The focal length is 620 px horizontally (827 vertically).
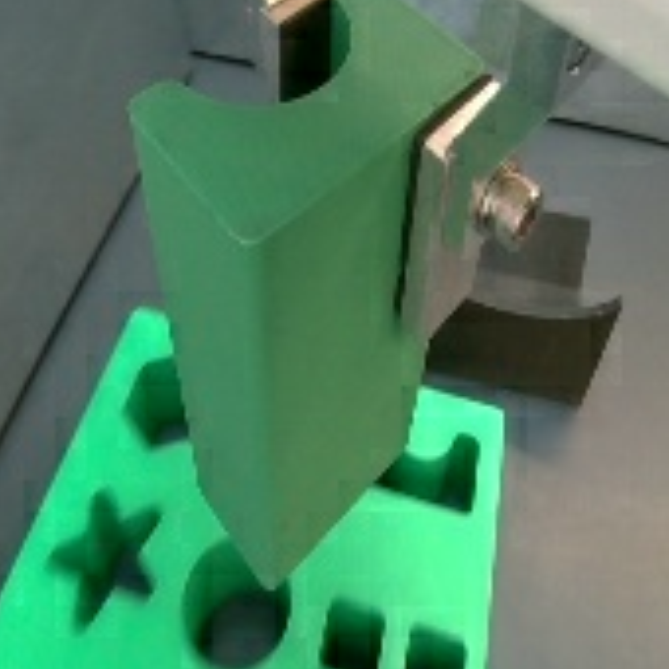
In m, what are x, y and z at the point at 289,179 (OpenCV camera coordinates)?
(-0.008, -0.021, 0.110)

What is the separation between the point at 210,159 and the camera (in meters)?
0.11

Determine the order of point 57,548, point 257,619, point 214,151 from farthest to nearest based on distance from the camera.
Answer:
point 257,619
point 57,548
point 214,151

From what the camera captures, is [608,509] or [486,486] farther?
[608,509]

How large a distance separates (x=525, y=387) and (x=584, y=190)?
7.14 inches

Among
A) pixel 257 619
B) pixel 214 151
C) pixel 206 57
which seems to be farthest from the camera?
pixel 206 57

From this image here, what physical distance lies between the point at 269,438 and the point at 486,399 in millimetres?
300

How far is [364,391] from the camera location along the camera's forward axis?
162mm

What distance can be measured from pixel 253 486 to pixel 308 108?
0.229 ft

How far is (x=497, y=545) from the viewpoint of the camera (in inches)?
14.27

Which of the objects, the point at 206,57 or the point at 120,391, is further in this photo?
the point at 206,57

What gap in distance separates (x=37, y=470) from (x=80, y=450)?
0.07 m

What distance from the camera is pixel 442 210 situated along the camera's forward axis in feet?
0.41

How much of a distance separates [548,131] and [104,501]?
44.9 centimetres

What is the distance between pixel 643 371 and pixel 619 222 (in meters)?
0.12

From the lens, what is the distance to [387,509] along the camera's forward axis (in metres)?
0.32

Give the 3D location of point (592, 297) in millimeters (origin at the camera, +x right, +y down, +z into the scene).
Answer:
(192, -21, 462)

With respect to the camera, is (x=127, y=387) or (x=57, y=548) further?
(x=127, y=387)

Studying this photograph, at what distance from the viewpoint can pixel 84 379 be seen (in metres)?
0.42

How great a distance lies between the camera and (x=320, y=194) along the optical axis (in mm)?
108

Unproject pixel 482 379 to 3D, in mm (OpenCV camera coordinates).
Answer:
(100, 23, 420)

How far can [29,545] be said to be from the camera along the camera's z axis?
30.3 cm

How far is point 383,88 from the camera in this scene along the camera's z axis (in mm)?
126
